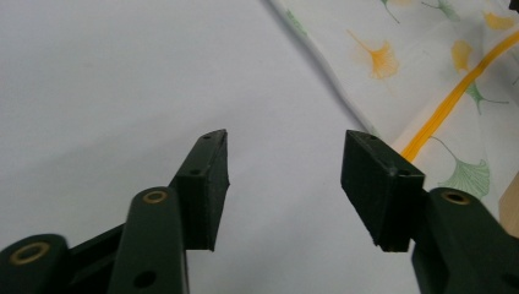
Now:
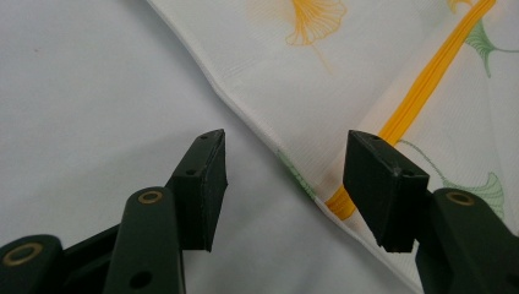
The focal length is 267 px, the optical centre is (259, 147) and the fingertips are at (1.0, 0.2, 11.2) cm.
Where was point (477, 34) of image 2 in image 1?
[473, 89]
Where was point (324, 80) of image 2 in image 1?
[389, 99]
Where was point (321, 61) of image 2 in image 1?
[387, 89]
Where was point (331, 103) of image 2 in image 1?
[392, 111]
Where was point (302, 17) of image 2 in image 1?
[376, 64]
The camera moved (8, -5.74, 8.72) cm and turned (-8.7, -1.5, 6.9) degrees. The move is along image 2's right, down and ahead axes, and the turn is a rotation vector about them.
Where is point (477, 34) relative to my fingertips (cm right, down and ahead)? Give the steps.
Same point in image 1: (473, 89)
Lens distortion: small, but the parallax is too slight for a reliable depth
Depth: about 17.8 cm
Right of the camera: about 14.7 cm
Down from the camera: about -7.6 cm
Offset = (right, down, depth) - fingertips = (14.7, -7.6, 17.8) - (1.0, 0.2, 11.2) = (13.7, -7.8, 6.6) cm
Would closing now pinch that exact spot? no
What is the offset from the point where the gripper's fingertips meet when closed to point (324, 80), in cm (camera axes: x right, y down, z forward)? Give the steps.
Same point in image 1: (389, 99)
Lens distortion: small
With the camera's turn undone = (389, 99) rotated by (8.7, 1.5, -6.9) degrees = (394, 38)
Parallax in x = 394 - 324 = 70 px
Pixels from centre = 394 - 259 = 135 px
Depth = (focal length * move right - pixels from centre * move ahead) / parallax = (267 * 8 - 135 * 8.72) / 70 = (2136 - 1177.2) / 70 = 958.8 / 70 = 13.7 cm
Right of the camera = (x - centre x) * depth / focal length = (324 - 259) * 13.7 / 267 = 3.3 cm
Down from the camera = (y - centre y) * depth / focal length = (80 - 147) * 13.7 / 267 = -3.4 cm
Offset = (right, down, depth) - fingertips = (3.3, -3.4, 13.7) - (1.0, 0.2, 11.2) = (2.3, -3.6, 2.5) cm
Would closing now pinch that exact spot? no
